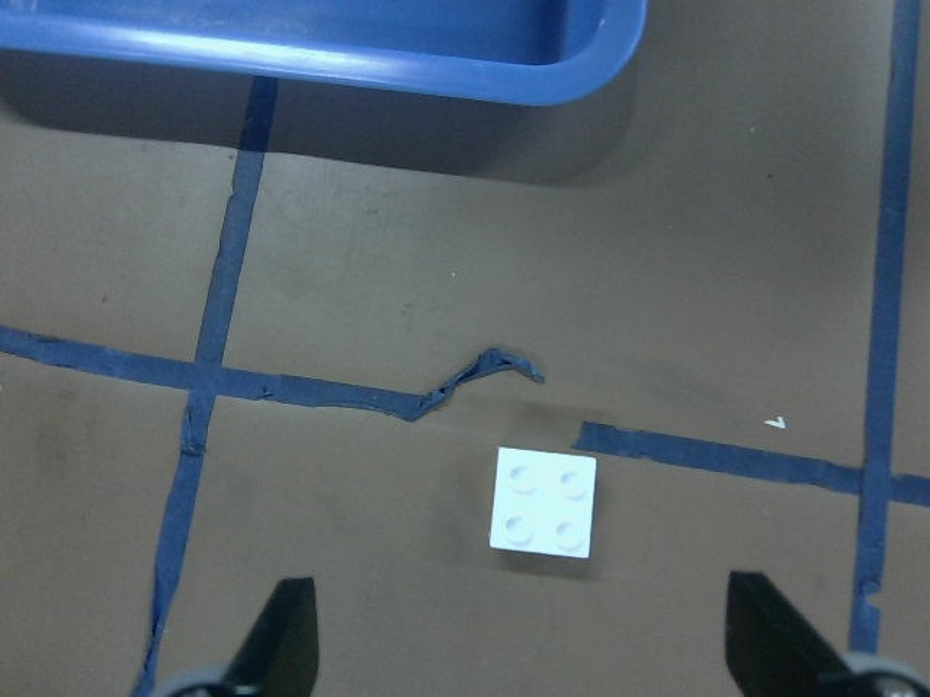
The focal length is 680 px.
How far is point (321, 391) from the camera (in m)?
0.24
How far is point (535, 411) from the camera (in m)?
0.24
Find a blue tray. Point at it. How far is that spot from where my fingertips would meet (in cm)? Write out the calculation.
Where the fingertips would meet: pixel (517, 591), depth: about 16.0 cm
Blue tray: pixel (518, 51), depth: about 25.7 cm
Ahead = object depth - fingertip depth = 25.7 - 16.0 = 9.7 cm
Right of the fingertips: about 0.7 cm
Down from the fingertips: about -17.1 cm
Straight-line distance = sqrt(ahead^2 + right^2 + down^2) = sqrt(9.7^2 + 0.7^2 + (-17.1)^2) = 19.7 cm
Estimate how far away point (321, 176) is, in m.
0.25
